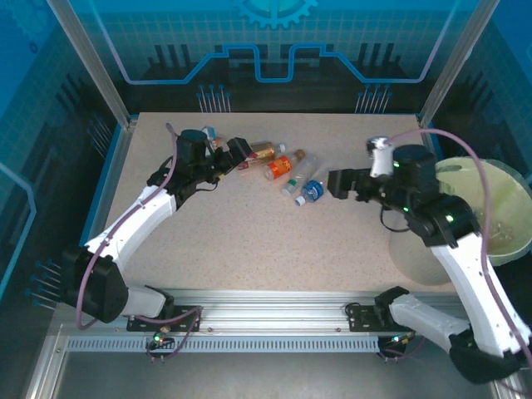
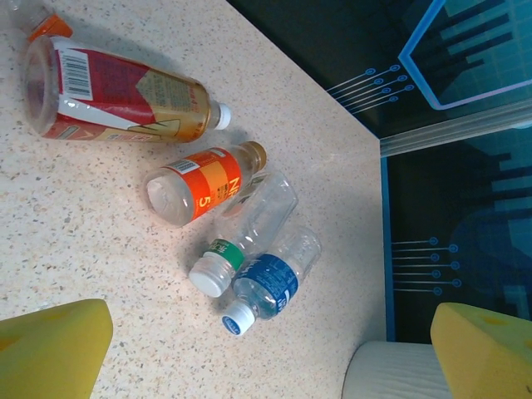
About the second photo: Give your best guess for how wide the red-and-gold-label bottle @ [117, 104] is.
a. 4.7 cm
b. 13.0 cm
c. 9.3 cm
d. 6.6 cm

d

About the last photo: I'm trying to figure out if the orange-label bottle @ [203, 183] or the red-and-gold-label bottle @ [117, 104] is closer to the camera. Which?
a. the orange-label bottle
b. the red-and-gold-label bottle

b

